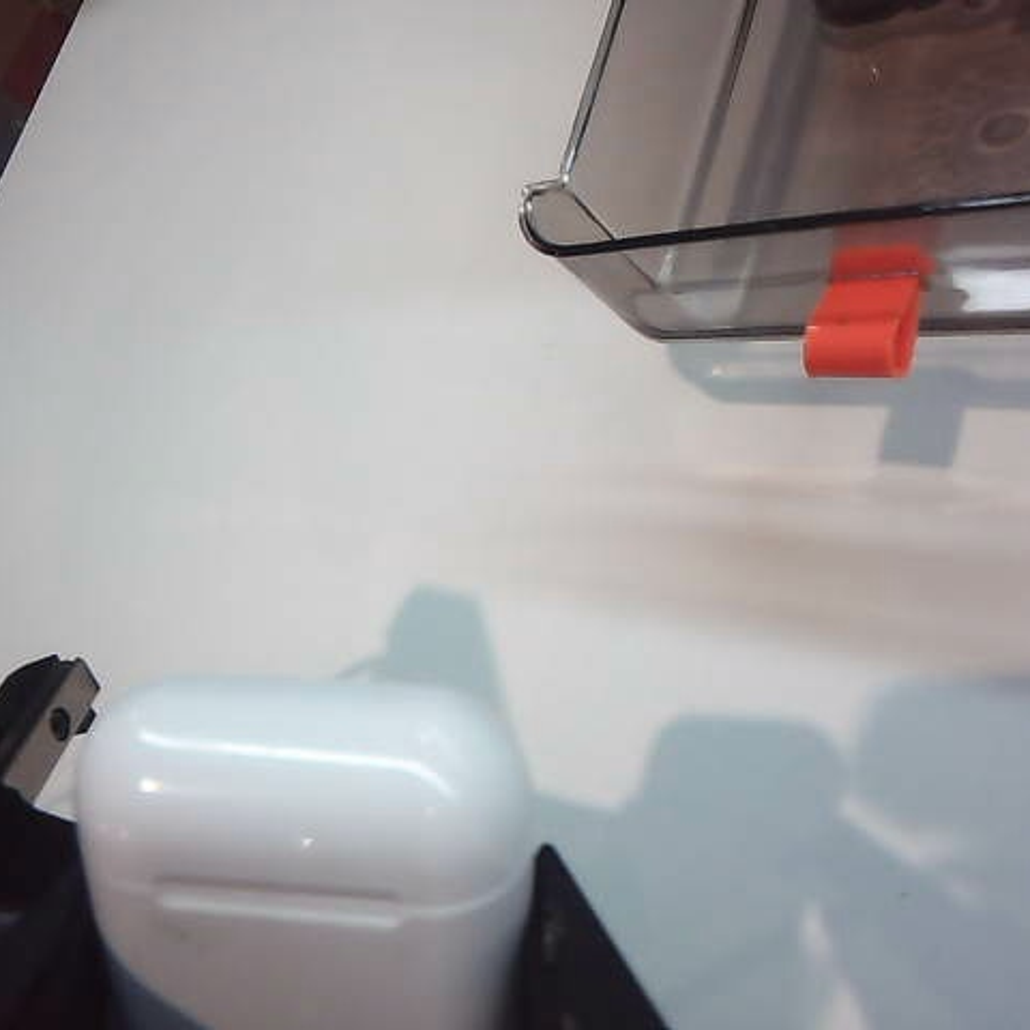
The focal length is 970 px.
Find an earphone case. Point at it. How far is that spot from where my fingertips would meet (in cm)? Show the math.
Where the fingertips would meet: pixel (324, 891), depth ~ 9.6 cm
Earphone case: pixel (297, 859), depth ~ 8.5 cm
Ahead = object depth - fingertip depth = 8.5 - 9.6 = -1.1 cm
Right of the fingertips ~ -0.1 cm
Down from the fingertips ~ -0.7 cm
Straight-line distance = sqrt(ahead**2 + right**2 + down**2) = sqrt((-1.1)**2 + (-0.1)**2 + (-0.7)**2) = 1.3 cm
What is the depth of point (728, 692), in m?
0.233
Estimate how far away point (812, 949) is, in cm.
20.2
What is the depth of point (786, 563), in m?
0.235
